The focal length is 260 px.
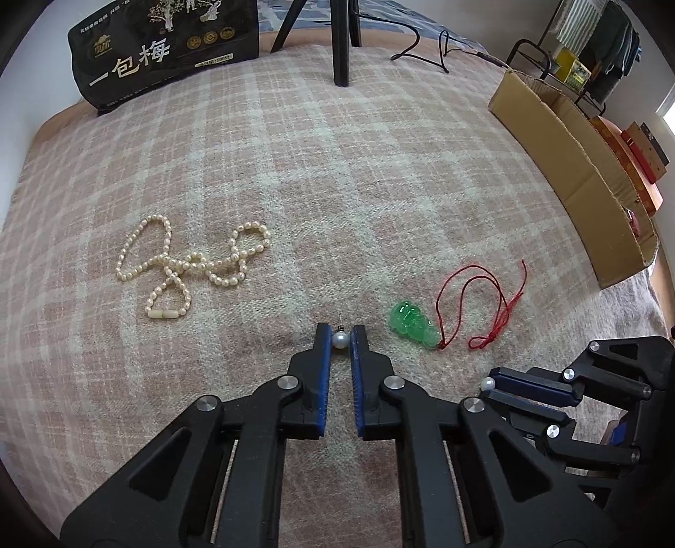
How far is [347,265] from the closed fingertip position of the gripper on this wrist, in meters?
0.036

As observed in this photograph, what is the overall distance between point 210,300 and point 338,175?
0.106 m

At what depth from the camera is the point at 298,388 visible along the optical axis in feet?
0.243

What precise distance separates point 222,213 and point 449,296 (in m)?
0.137

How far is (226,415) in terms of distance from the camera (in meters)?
0.064

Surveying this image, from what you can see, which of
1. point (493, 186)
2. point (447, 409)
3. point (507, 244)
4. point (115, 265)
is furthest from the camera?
point (493, 186)

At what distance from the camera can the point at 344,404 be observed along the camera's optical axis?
109mm

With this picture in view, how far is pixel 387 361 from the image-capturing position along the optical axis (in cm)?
9.1

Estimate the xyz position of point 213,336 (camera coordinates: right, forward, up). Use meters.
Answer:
(-0.061, 0.113, -0.034)

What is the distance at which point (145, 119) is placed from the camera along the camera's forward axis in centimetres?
17.1

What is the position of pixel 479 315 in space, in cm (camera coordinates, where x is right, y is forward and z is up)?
(8.0, 13.1, -2.8)

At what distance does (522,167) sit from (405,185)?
0.478 feet

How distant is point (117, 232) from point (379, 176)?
0.180 meters

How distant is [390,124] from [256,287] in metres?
0.163

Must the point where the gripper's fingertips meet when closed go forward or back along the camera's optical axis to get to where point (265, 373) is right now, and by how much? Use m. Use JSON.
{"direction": "back", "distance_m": 0.020}

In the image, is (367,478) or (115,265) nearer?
(367,478)

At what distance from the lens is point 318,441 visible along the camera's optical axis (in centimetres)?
10.1

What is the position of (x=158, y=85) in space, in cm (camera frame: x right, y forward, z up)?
(-21.1, 19.5, 21.3)

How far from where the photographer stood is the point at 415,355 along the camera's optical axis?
120 mm

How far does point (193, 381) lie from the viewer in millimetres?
103

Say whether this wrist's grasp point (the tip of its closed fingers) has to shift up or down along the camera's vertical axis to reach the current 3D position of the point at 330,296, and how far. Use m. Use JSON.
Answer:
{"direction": "up", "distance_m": 0.020}

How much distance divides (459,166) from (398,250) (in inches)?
3.90

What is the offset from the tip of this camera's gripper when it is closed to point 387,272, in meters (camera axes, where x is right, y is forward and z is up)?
(0.026, 0.005, 0.031)

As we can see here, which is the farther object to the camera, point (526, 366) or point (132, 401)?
point (526, 366)

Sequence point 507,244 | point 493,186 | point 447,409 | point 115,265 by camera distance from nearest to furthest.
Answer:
1. point 447,409
2. point 115,265
3. point 507,244
4. point 493,186

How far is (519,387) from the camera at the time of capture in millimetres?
103
